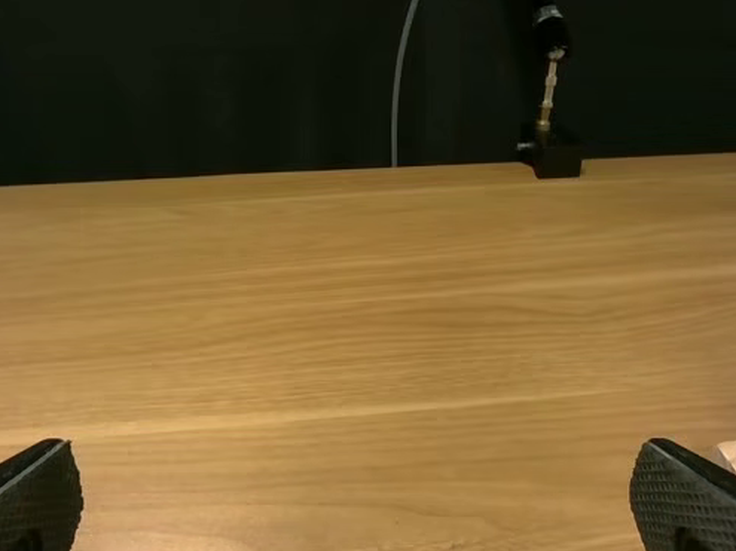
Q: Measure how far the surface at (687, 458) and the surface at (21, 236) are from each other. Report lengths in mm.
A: Approximately 527 mm
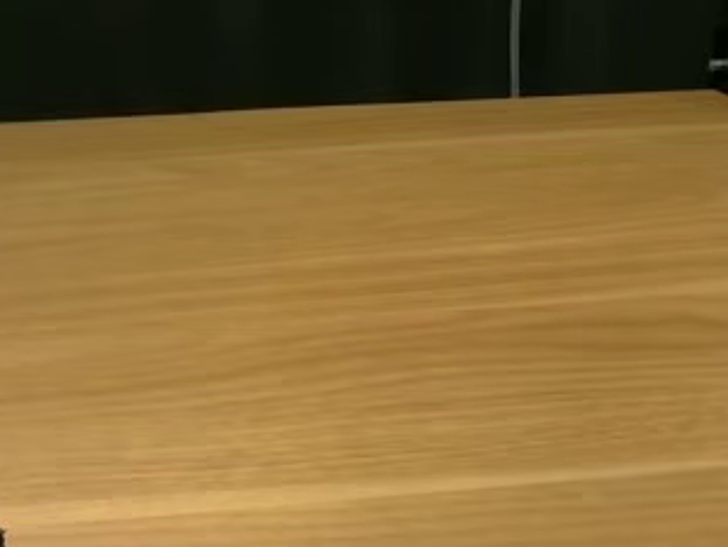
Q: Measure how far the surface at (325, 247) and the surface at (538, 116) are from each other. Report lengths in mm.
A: Approximately 203 mm
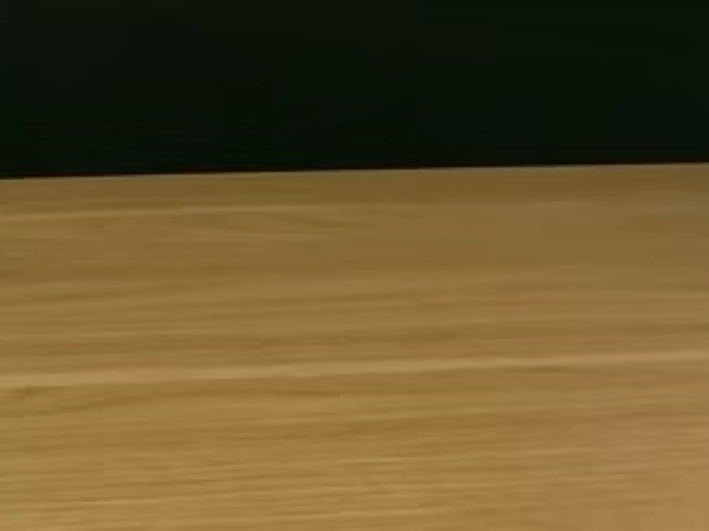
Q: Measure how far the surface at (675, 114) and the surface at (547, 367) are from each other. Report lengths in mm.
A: Approximately 369 mm
